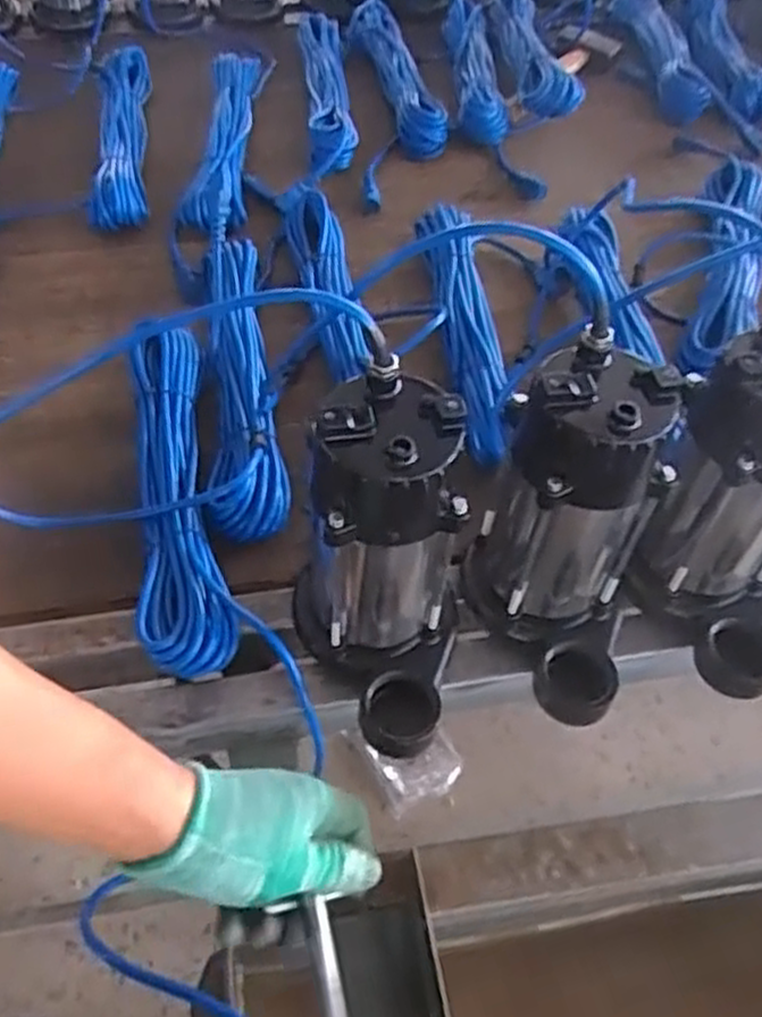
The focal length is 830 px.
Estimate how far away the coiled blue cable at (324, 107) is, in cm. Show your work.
Edge pixels: (321, 13), (336, 173)
Actual size: about 21.4 cm
Size in the image = sqrt((336 - 321)^2 + (173 - 13)^2) = 161 px
Depth = focal length * actual size / size in the image = 830 * 21.4 / 161 = 110.3 cm
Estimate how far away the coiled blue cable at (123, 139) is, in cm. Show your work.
Edge pixels: (122, 46), (118, 231)
Actual size: about 22.7 cm
Size in the image = sqrt((122 - 118)^2 + (231 - 46)^2) = 185 px
Depth = focal length * actual size / size in the image = 830 * 22.7 / 185 = 101.8 cm
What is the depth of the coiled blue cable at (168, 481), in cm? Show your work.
Edge pixels: (147, 341), (195, 680)
Actual size: about 29.2 cm
Size in the image = sqrt((195 - 147)^2 + (680 - 341)^2) = 342 px
Depth = focal length * actual size / size in the image = 830 * 29.2 / 342 = 70.9 cm
